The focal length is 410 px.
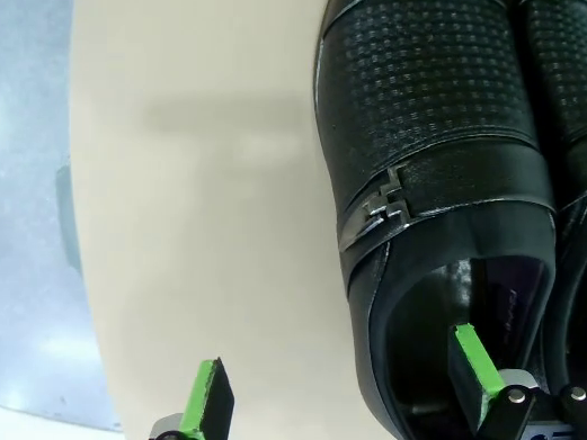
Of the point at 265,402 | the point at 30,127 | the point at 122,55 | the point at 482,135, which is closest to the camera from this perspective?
the point at 482,135

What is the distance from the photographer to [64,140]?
1080 mm

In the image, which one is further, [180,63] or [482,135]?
[180,63]

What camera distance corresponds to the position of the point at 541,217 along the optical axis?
12.0 centimetres

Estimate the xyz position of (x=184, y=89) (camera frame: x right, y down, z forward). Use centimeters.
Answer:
(-5.6, -6.7, 19.7)

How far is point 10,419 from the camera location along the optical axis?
1.413 m

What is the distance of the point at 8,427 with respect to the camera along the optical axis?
1.428 meters

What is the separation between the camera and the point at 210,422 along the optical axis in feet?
0.370

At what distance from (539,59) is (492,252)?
0.334 feet

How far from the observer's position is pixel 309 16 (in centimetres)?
18.9

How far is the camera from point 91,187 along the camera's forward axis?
8.24 inches

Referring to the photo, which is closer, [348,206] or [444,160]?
[444,160]

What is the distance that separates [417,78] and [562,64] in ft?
0.240

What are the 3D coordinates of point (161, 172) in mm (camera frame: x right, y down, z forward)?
(-70, -25, 209)

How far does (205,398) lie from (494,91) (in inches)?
5.71

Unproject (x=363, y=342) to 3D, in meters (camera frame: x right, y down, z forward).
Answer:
(0.027, 0.048, 0.154)

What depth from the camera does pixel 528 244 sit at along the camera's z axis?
11.7 cm

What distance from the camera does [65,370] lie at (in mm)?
1324

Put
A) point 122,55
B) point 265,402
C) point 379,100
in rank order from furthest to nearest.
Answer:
1. point 265,402
2. point 122,55
3. point 379,100

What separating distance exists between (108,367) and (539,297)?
250 mm

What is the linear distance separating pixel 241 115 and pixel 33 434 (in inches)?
78.53

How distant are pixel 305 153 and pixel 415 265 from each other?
100 millimetres

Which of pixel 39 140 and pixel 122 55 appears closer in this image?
pixel 122 55
